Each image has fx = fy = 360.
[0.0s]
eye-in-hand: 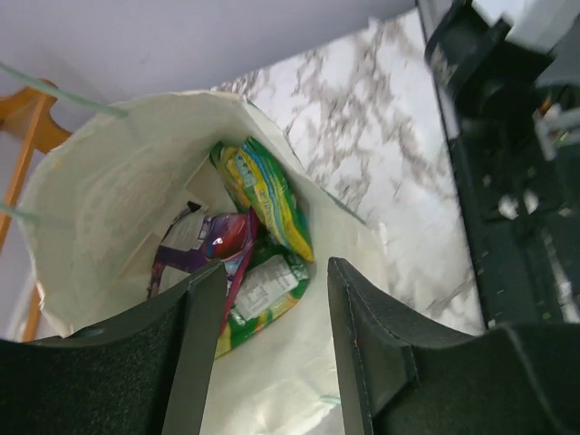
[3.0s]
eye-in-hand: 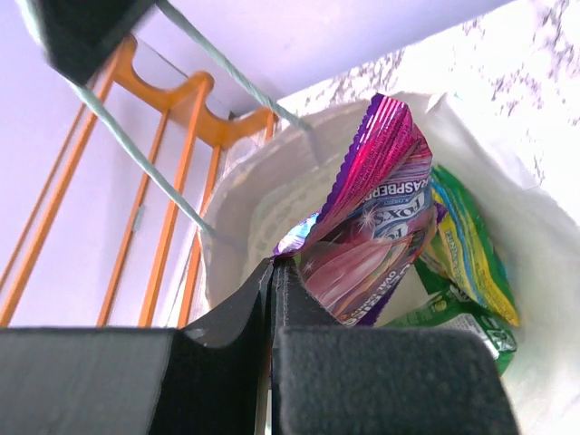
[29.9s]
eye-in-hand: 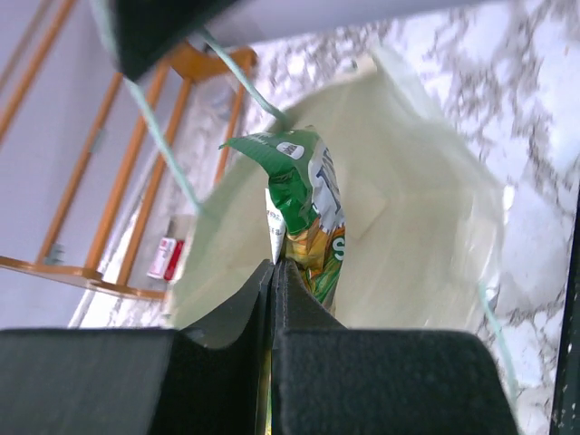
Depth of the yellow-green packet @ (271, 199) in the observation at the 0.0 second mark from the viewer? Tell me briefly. 12.4 inches or so.
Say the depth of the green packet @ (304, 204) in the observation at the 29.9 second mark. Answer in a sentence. The green packet @ (304, 204) in the observation at the 29.9 second mark sits about 5.2 inches away.
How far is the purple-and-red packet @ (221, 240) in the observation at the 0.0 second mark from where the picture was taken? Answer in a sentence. It's roughly 14.3 inches from the lens.
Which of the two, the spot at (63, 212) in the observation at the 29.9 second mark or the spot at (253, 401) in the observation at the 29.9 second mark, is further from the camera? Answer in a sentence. That's the spot at (63, 212) in the observation at the 29.9 second mark.
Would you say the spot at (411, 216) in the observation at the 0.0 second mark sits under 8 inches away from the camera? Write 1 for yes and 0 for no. 0
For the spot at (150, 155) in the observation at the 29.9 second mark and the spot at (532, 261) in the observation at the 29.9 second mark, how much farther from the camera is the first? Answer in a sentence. It's 13.5 inches deeper.
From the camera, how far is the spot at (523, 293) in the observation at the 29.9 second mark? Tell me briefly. 13.8 inches.
